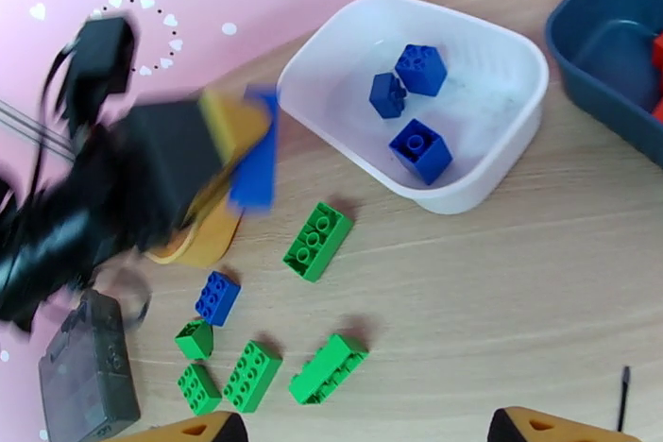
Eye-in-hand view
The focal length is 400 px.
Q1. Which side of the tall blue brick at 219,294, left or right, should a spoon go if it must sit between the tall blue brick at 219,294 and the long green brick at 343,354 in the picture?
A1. Right.

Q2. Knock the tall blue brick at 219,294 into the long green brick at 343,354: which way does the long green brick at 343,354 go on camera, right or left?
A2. Right.

